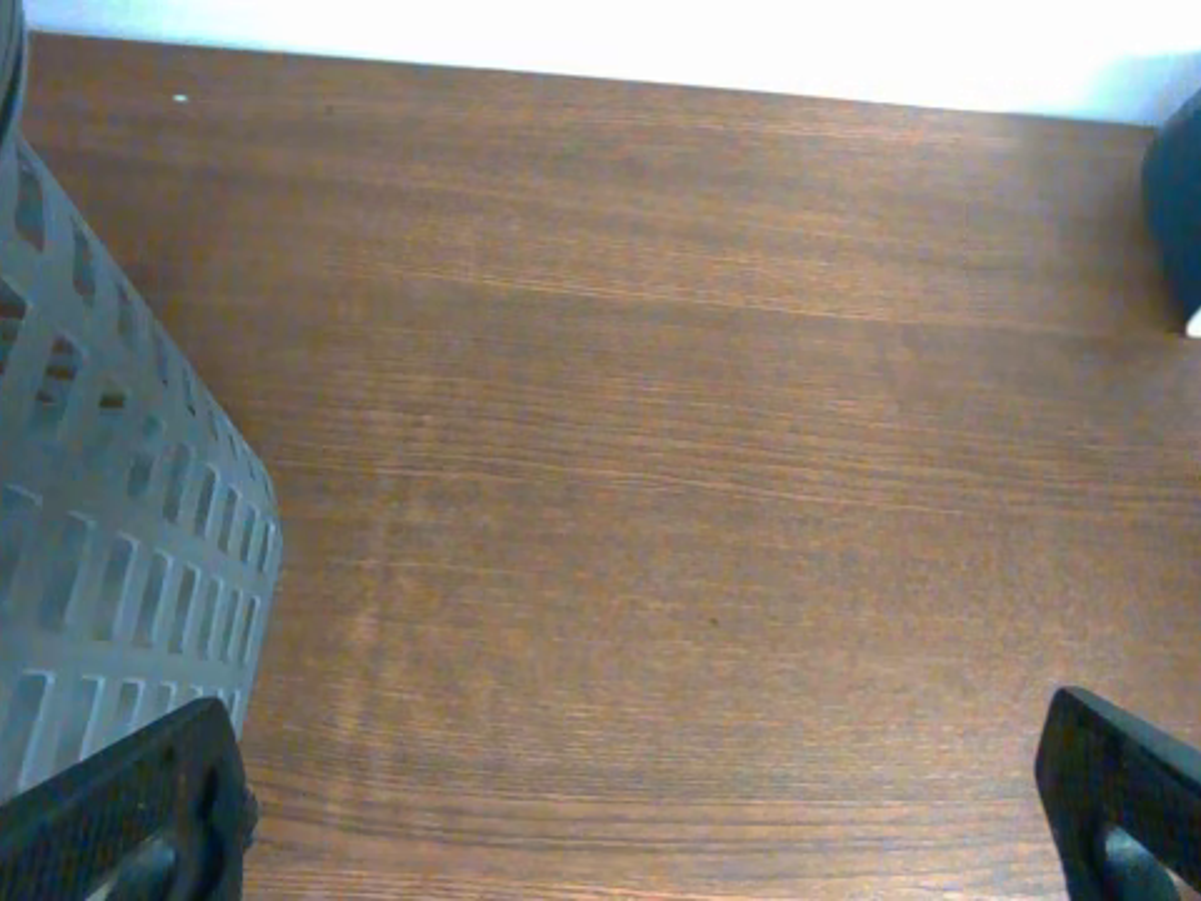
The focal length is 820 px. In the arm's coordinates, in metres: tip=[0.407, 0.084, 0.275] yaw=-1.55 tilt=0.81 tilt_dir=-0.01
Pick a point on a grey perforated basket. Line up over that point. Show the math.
Grey perforated basket: at (61, 534)
Where the gripper would land: (618, 751)
Offset right in the image: about -0.138 m
Offset up in the image: about 0.046 m
Image right, in the arm's axes = (cos(yaw), sin(yaw)) = (cos(-1.55), sin(-1.55)) = (0.021, -1.000)
Image up, in the arm's axes = (-sin(yaw), cos(yaw)) = (1.000, 0.021)
Move = offset right * image right + offset up * image up = -0.138 * (0.021, -1.000) + 0.046 * (1.000, 0.021) = (0.043, 0.139) m
Goal = tip + move = (0.407, 0.084) + (0.043, 0.139) = (0.450, 0.223) m
Length of the move = sqrt(0.043^2 + 0.139^2) = 0.145 m
Lined up before moving (within 0.02 m)? 0.145 >= 0.02, so no
